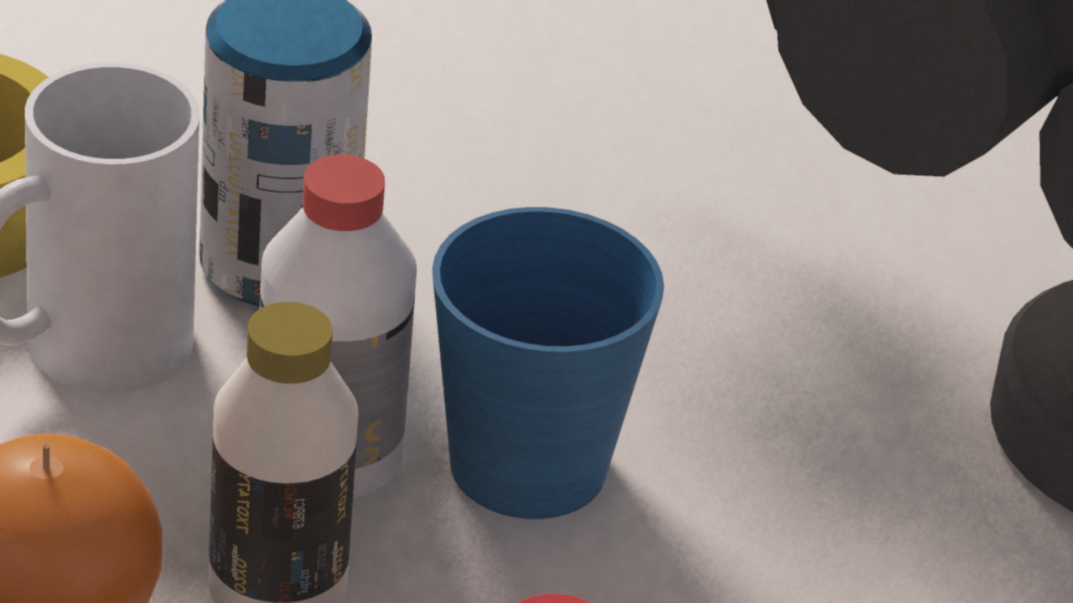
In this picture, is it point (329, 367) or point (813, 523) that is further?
point (813, 523)

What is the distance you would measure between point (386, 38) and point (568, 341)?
0.27m

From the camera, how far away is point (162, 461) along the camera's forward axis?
1378 mm

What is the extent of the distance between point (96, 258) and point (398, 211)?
0.19 meters

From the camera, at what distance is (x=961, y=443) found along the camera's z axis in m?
1.43

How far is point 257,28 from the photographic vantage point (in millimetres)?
1399

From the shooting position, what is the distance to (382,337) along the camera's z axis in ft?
4.35

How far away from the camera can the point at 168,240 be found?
1372mm

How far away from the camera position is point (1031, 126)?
1.60 m

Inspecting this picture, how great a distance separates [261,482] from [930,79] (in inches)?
11.33

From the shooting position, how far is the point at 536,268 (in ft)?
4.52

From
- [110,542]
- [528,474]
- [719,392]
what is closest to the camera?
[110,542]

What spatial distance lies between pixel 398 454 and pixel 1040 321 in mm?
269

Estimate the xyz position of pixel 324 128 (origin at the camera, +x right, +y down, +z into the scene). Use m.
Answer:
(-0.084, -0.068, 1.400)

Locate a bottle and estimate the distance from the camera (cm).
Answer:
[282, 466], 125.8 cm

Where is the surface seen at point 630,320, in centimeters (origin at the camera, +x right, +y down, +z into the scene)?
(3.6, 0.7, 136.3)

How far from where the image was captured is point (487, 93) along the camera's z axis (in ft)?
5.21

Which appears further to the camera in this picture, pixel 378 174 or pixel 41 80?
pixel 41 80
